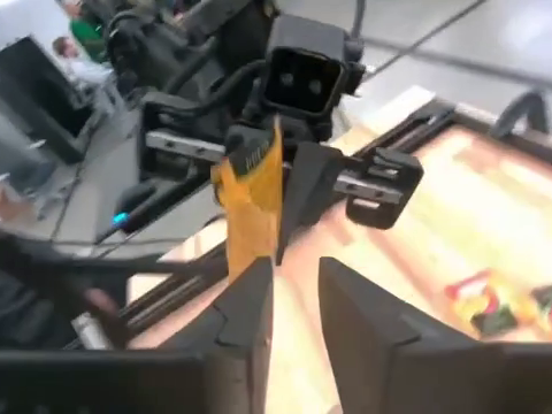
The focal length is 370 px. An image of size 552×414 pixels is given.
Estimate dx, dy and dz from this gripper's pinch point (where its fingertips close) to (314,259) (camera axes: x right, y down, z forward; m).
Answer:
(0.055, 0.066, 0.499)

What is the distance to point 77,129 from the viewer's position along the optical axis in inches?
177.11

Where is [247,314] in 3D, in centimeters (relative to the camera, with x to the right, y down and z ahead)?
(-0.5, 2.0, 7.0)

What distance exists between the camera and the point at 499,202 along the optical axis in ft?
1.696

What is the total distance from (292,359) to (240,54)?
0.392 meters

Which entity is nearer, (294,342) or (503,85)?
(294,342)

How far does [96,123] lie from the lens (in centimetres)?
469.5

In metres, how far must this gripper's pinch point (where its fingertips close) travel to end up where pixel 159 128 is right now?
0.168

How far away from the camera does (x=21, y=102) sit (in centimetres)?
402.9

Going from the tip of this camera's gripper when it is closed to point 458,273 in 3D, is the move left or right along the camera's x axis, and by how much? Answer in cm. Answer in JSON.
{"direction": "right", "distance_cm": 22.2}

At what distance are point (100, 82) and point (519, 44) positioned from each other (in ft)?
13.582

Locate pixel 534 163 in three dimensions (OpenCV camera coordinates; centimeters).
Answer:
(36.3, -6.1, 53.4)

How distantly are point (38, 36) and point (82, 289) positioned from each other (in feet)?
15.710

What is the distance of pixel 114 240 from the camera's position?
0.928m

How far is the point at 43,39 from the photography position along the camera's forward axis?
165.36 inches

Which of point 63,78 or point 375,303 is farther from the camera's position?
point 63,78

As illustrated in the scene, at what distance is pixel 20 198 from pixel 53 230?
1.015 meters

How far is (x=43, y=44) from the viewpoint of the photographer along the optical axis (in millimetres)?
4223

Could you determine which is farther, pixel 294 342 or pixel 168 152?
pixel 294 342

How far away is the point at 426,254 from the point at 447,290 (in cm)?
6.5

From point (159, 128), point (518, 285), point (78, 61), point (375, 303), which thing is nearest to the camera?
point (375, 303)

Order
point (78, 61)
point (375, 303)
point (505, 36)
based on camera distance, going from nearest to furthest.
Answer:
point (375, 303) → point (505, 36) → point (78, 61)

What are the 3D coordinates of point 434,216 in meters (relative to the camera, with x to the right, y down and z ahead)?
(0.231, 0.015, 0.554)

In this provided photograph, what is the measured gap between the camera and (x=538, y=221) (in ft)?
1.547

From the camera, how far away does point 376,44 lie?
10.397 feet

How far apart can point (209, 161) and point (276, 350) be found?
1.198ft

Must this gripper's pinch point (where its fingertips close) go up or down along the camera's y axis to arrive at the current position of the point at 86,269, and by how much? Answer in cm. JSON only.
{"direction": "down", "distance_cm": 8.2}
